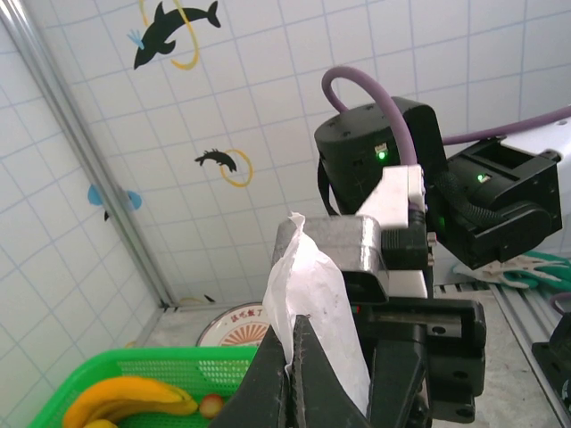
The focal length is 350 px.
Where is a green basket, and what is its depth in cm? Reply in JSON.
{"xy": [201, 370], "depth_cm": 56.3}
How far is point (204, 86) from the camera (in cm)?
62.4
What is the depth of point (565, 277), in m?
0.606
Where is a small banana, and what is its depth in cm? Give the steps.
Location: (113, 394)
Edges: (71, 406), (185, 391)
Span in the image = √((185 - 71)² + (406 - 391)²) = 115 px
Physical span ≈ 17.2 cm
Depth = focal length · physical span / span in the image = 350 · 17.2 / 115 = 52.3 cm
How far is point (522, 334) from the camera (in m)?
0.553
